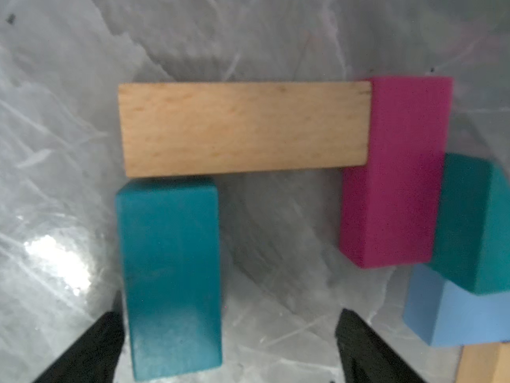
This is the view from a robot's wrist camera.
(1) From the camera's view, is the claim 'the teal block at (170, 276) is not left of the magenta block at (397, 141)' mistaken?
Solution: yes
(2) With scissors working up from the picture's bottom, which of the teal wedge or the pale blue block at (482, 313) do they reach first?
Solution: the pale blue block
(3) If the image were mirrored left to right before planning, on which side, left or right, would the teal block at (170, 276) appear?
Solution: right
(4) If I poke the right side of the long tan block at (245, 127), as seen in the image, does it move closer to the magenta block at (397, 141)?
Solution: no
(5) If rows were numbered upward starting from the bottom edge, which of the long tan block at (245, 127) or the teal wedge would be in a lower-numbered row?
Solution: the teal wedge
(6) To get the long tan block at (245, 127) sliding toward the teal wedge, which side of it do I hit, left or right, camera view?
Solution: left
